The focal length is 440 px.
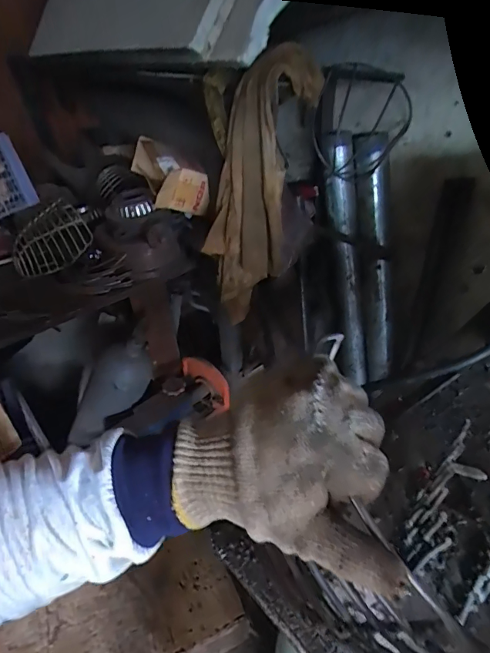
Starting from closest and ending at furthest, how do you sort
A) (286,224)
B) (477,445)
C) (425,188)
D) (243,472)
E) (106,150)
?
(243,472), (477,445), (286,224), (425,188), (106,150)

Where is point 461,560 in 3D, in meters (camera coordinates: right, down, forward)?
(0.210, 0.227, 0.424)

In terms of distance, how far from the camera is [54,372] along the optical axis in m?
1.76

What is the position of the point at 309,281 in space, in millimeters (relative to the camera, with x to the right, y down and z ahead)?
(193, -136, 1316)

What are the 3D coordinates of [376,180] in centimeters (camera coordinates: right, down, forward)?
(33.5, -37.3, 111.8)

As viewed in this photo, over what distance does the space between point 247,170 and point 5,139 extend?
68.2cm

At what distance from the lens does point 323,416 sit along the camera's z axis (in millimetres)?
245

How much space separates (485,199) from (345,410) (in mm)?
955

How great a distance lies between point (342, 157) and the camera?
1085mm

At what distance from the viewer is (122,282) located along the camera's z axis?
3.564 feet

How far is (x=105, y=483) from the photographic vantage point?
263 millimetres

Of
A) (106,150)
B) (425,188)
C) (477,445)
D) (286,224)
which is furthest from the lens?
(106,150)

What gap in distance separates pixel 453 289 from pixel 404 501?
801 mm

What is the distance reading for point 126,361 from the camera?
1.18 m

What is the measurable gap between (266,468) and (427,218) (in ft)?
3.46

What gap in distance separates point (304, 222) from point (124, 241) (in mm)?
451

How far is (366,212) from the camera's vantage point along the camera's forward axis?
1137mm

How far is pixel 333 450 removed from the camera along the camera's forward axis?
236 millimetres

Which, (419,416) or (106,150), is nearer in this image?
(419,416)

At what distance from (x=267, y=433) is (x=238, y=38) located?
2.895 feet

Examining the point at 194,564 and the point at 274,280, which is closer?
the point at 274,280

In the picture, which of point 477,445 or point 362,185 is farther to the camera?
point 362,185

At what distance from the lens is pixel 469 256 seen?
1076 millimetres
